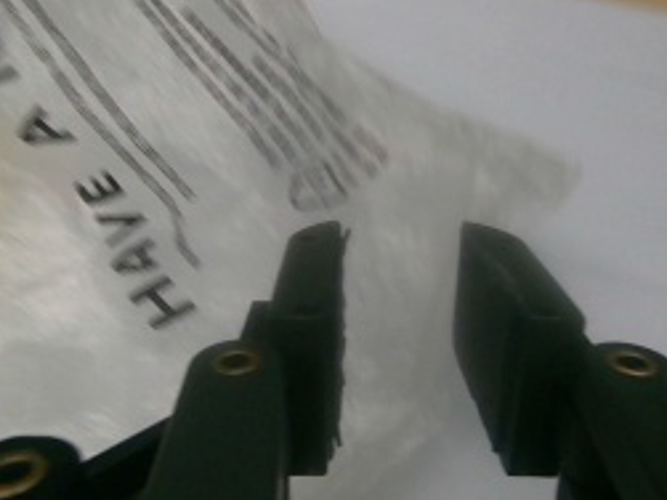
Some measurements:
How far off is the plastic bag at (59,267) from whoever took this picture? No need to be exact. roughly 18 cm
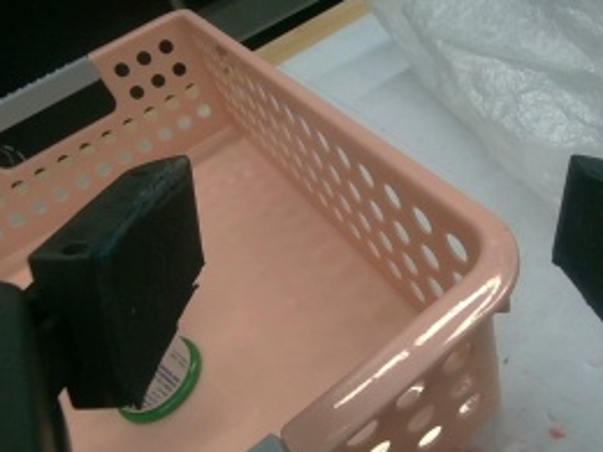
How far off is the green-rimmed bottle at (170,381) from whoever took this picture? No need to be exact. roughly 21 cm
